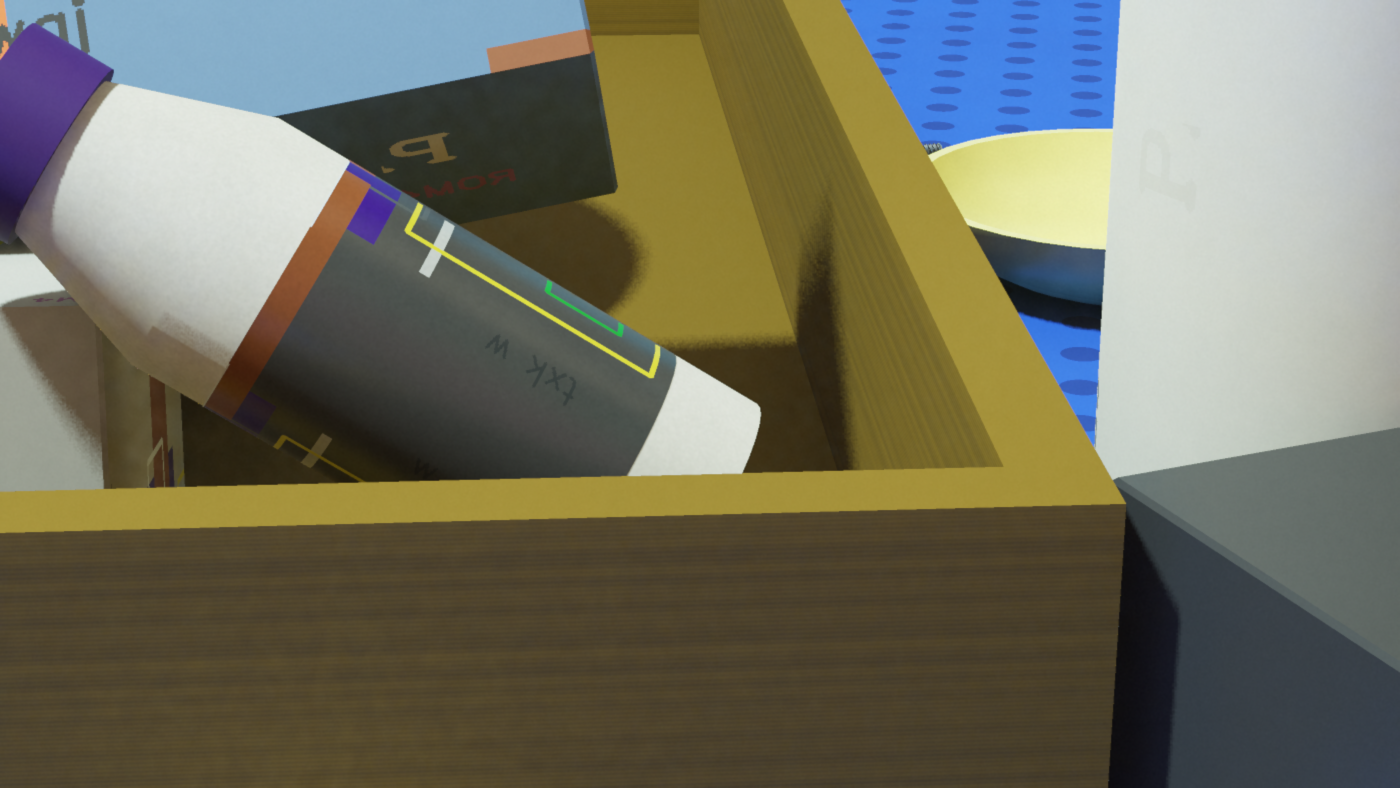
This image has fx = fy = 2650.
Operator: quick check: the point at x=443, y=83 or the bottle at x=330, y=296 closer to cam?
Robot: bottle at x=330, y=296
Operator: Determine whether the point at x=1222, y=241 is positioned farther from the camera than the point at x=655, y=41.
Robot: no
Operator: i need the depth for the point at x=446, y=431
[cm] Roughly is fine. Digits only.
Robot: 38
